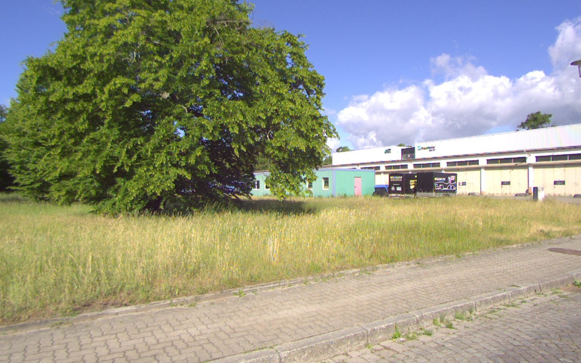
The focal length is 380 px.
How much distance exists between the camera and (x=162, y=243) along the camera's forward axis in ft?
20.7

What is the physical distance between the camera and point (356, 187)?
39.7m

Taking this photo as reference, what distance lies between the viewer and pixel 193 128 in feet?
43.3

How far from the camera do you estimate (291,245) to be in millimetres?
7374

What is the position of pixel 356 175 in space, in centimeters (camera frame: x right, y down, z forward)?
(674, -62, 3969)

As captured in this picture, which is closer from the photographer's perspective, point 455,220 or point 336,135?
point 455,220

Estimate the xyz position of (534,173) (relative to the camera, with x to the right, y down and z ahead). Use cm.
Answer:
(3019, -103, 4956)

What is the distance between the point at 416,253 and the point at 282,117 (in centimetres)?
733

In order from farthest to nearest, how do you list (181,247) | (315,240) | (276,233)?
(276,233)
(315,240)
(181,247)

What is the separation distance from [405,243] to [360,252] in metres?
1.42

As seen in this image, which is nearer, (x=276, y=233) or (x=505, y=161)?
(x=276, y=233)

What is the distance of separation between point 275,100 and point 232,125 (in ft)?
7.20

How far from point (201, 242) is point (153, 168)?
6.90 m

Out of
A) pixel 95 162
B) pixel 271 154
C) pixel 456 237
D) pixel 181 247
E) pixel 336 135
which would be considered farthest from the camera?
pixel 336 135

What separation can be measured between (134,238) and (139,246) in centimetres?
51

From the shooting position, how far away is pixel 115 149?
14.6 meters

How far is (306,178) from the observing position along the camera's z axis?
14.2 metres

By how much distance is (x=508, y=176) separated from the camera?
5220 cm

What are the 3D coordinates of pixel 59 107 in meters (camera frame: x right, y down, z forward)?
(-11.73, -3.61, 18.50)

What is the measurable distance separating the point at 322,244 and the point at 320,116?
41.4ft

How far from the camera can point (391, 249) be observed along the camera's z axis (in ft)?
24.3

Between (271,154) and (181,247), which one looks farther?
(271,154)

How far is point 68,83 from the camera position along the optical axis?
15070 mm
